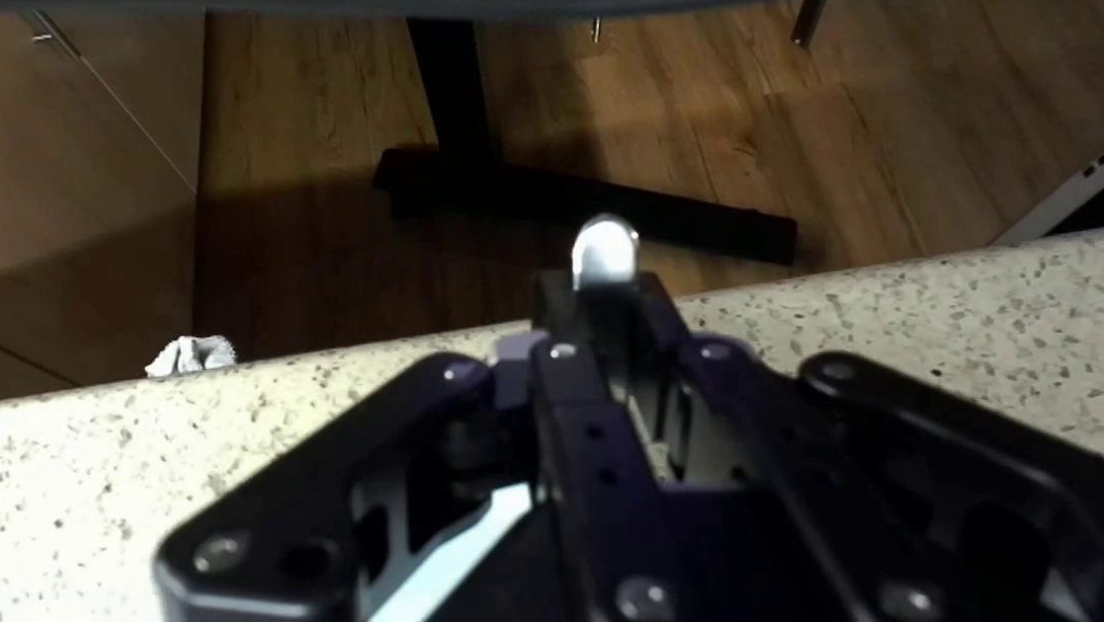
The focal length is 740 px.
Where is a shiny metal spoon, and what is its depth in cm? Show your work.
Pixel: (604, 250)
Edges: (603, 215), (606, 285)
Apparent size = sqrt((606 - 603)^2 + (285 - 215)^2) = 70 px
True size: about 1.5 cm
Distance from the camera = focal length * true size / apparent size = 740 * 1.5 / 70 = 15.9 cm
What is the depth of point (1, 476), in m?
0.268
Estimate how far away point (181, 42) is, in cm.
125.6
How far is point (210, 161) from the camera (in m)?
1.338
